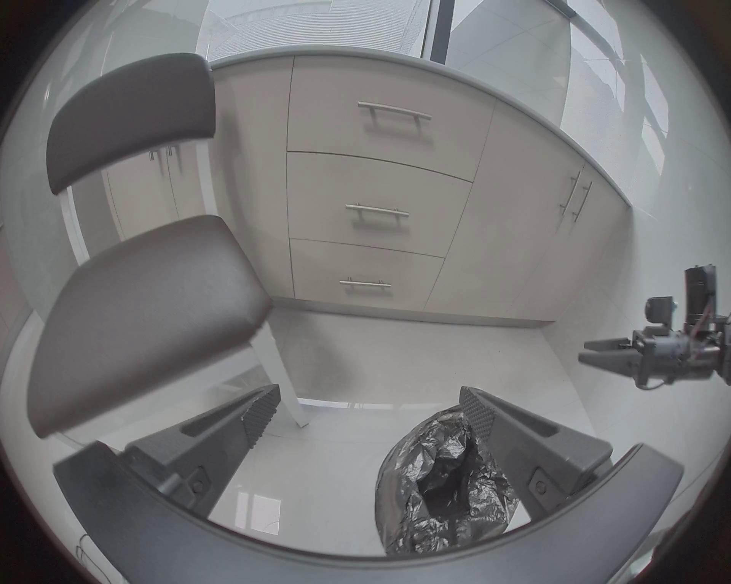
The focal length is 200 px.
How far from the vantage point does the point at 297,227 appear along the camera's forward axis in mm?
494

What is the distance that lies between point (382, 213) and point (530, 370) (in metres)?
0.888

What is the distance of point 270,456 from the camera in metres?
0.368

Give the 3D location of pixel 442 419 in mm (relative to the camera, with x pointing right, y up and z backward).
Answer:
(131, -214, -283)

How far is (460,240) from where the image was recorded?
1.697 feet

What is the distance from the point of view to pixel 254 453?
36.6 centimetres

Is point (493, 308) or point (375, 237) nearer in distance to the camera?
point (375, 237)

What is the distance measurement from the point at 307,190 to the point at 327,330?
479 millimetres

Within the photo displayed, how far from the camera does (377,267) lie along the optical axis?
0.577m

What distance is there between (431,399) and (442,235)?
1.621 ft

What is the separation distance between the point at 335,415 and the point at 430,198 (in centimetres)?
62.2

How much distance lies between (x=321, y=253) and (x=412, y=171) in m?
0.321

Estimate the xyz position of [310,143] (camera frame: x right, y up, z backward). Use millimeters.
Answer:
(-119, 328, -362)

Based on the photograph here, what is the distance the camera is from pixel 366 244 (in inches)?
20.85

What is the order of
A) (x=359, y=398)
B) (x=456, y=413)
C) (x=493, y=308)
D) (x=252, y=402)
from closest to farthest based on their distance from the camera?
1. (x=252, y=402)
2. (x=456, y=413)
3. (x=359, y=398)
4. (x=493, y=308)

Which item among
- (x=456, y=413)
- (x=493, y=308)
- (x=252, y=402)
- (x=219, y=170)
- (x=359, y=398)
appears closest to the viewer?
(x=252, y=402)

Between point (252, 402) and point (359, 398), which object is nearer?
point (252, 402)

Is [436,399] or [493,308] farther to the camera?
[493,308]

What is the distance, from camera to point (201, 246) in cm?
22.5

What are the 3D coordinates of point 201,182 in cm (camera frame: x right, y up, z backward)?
(-35.2, 23.7, -31.2)

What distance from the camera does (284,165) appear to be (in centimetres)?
39.0

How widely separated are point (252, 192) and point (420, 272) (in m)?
0.519

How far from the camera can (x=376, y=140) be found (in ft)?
1.184
